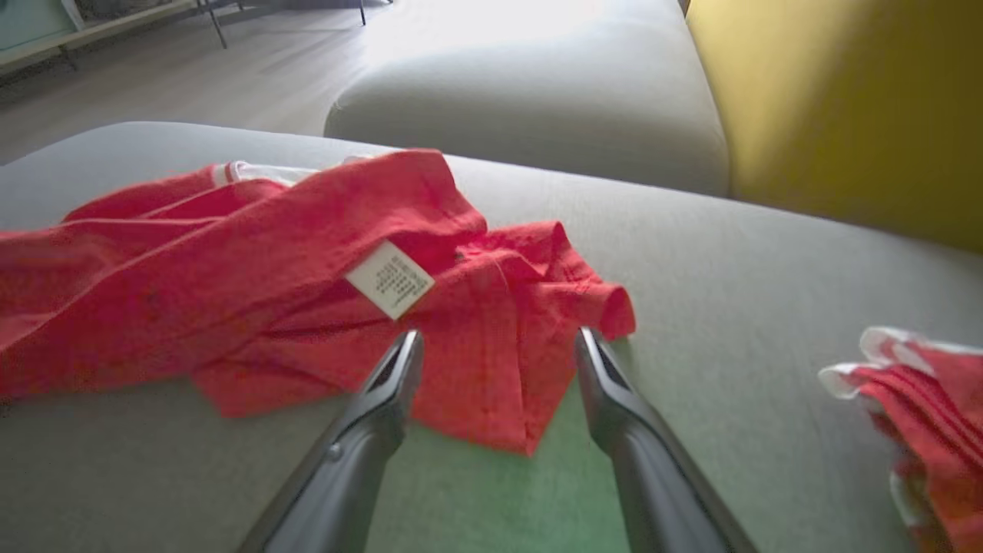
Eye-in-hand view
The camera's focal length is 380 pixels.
Input: Pushing the garment at pixel (x=916, y=382) leftward: does that bring it nearer the image centre?
Options: yes | no
Output: yes
Input: For a person standing where the camera is and facing the same way, which hand, left or right, is nearer to the garment at pixel (x=916, y=382)?
Options: left | right
Output: right
